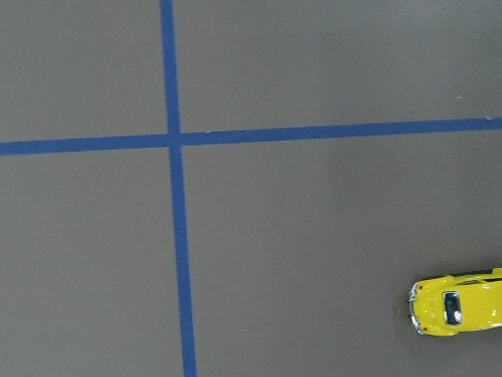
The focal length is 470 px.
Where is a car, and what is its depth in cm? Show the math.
Location: (454, 303)
Edge pixels: (470, 272), (477, 330)
Size in pixels = √((477 − 470)² + (330 − 272)²) = 58 px
Real size ≈ 4.7 cm
Depth = focal length × real size / size in pixels = 470 × 4.7 / 58 = 38.1 cm
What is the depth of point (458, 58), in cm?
38.9
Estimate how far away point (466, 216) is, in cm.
39.1
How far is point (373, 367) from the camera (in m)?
0.38
